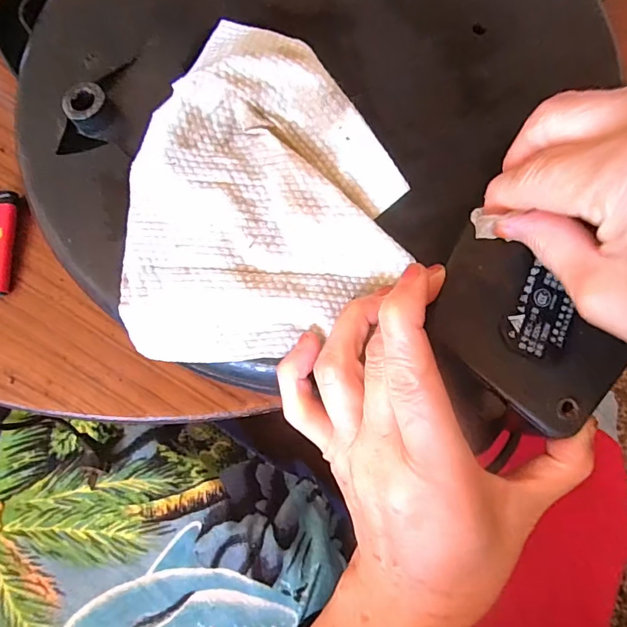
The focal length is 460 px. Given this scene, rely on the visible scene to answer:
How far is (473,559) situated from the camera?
0.19m

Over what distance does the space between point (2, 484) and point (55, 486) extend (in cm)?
6.4

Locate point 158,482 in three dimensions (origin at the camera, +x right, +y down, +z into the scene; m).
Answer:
(-0.192, 0.210, 0.569)

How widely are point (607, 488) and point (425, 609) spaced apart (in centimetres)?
33.6

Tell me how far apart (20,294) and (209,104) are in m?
0.22

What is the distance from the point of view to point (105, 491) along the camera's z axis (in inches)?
21.94

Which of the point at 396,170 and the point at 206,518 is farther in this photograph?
the point at 206,518

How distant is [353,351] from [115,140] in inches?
6.97

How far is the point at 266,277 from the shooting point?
0.732 ft

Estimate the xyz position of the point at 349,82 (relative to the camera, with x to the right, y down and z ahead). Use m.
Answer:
(0.019, -0.118, 0.235)

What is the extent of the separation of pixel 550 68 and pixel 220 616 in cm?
61.0

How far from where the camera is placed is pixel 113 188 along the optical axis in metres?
0.24

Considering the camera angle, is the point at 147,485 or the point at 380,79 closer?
the point at 380,79

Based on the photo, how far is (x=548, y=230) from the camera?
0.596ft

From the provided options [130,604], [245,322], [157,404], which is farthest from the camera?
[130,604]

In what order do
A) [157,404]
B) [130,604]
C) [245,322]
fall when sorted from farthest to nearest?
1. [130,604]
2. [157,404]
3. [245,322]

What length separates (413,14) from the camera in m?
0.25

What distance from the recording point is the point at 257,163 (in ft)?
0.76

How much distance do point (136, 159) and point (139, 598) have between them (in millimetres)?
523

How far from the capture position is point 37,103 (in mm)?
251

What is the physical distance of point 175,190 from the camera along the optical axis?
0.23 metres

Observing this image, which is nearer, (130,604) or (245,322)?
(245,322)

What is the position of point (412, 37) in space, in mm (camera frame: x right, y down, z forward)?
(54, -150, 249)
